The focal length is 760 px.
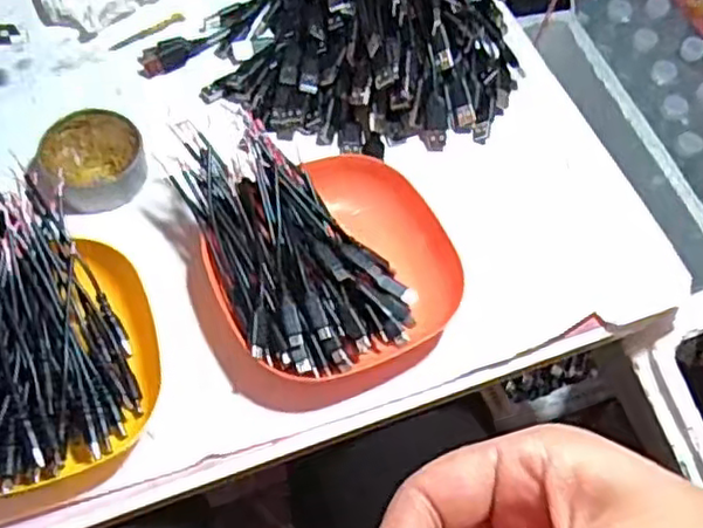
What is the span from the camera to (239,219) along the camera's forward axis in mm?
447

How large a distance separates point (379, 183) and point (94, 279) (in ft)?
0.597

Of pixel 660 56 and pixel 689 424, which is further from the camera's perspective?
pixel 660 56

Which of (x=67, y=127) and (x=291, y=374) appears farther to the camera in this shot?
(x=67, y=127)

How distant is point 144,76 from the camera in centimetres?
54.8

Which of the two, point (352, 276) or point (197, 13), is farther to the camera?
point (197, 13)

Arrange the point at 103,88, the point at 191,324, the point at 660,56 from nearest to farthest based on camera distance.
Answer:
the point at 191,324 < the point at 103,88 < the point at 660,56

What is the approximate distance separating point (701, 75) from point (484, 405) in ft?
1.830

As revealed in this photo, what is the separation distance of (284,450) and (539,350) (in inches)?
6.29

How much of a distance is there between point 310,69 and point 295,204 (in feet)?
0.402

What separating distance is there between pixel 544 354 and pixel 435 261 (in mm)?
84

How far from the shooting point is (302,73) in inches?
20.72

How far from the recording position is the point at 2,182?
43.5cm

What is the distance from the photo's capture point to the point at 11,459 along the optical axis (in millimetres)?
371

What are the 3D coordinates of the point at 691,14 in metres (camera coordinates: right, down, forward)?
(0.448, -0.328, 1.008)

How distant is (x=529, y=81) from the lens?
22.11 inches

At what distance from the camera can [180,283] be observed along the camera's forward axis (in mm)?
464

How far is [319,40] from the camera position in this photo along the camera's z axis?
0.541 meters

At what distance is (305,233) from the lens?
1.472ft

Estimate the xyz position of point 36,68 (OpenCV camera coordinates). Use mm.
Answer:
(-228, -142, 548)

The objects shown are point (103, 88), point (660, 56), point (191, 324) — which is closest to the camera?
point (191, 324)

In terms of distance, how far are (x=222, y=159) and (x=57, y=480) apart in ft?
0.664

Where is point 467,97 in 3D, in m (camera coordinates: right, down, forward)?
(0.080, -0.115, 0.527)
